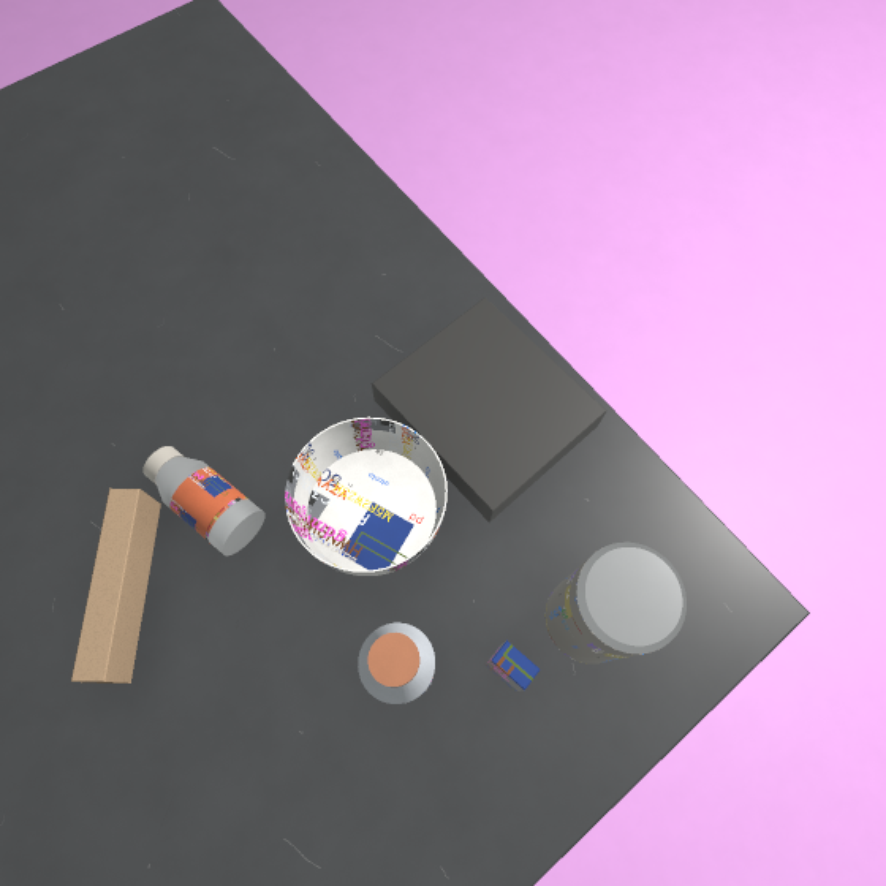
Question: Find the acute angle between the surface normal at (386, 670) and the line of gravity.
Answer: 0 deg

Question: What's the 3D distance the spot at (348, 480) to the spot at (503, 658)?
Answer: 19 centimetres

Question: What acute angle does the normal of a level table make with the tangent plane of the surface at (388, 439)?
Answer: 9 deg

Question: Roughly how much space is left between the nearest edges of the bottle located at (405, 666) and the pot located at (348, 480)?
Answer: 4 centimetres

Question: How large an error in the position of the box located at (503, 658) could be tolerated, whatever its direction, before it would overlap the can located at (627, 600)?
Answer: 3 centimetres

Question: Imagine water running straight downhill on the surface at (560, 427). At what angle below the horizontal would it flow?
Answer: 0 deg

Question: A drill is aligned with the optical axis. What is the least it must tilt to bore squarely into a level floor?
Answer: 22 deg

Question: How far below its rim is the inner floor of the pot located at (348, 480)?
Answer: 5 centimetres

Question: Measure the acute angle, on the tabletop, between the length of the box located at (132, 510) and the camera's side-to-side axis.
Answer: 90 deg

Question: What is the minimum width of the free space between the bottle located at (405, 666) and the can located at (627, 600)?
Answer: 9 centimetres

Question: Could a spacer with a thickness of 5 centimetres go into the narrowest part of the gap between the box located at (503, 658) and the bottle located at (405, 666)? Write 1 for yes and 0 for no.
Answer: 0

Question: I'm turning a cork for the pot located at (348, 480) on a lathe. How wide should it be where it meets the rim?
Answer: 12 centimetres

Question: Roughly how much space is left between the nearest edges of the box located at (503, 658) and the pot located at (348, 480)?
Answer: 9 centimetres

